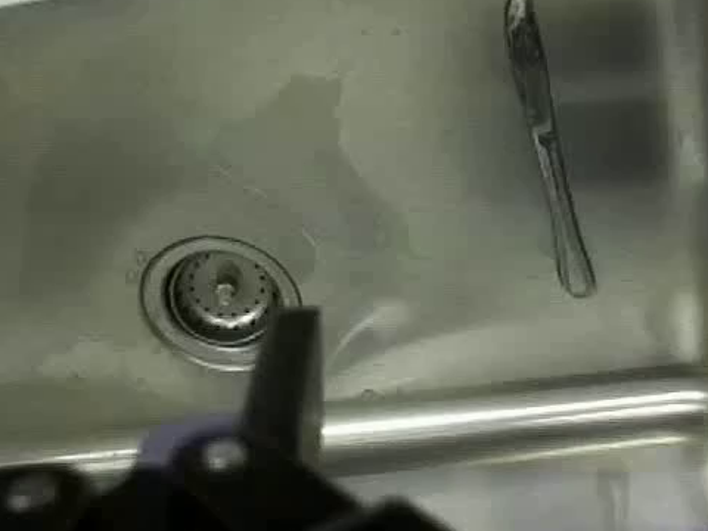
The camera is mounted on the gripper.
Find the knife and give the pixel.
(550,145)

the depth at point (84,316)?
approximately 81.3 cm

